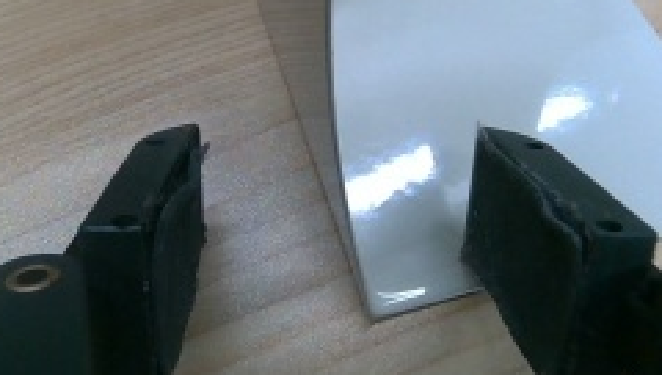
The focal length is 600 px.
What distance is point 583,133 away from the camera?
0.418ft

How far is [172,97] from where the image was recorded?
122 mm

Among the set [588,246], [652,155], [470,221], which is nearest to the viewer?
[588,246]

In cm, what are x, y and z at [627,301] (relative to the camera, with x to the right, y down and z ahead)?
(3.2, 1.2, 6.9)

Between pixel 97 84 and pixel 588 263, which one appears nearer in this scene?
pixel 588 263

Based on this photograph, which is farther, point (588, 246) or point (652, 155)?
point (652, 155)

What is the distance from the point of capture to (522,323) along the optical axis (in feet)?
0.266

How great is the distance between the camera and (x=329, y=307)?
106 millimetres

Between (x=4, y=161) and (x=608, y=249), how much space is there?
0.104 m

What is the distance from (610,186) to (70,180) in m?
0.105

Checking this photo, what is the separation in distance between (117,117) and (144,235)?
0.059 m

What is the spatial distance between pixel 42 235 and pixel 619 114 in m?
0.118

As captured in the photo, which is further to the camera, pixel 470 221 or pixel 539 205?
pixel 470 221

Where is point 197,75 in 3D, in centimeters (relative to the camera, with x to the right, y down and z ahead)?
(-2.9, -2.4, 12.5)

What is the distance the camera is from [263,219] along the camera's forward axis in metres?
0.112

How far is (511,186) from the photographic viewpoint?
8.2cm

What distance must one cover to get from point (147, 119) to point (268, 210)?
0.105 feet

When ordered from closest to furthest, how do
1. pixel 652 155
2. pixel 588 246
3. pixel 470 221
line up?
1. pixel 588 246
2. pixel 470 221
3. pixel 652 155

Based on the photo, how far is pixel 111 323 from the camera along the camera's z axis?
0.229ft

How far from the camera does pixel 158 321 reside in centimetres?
7.1

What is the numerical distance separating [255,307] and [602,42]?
0.324ft

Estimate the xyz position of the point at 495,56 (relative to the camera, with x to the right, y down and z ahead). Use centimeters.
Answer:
(3.6, -2.9, 13.5)

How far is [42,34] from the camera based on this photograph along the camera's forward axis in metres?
0.126
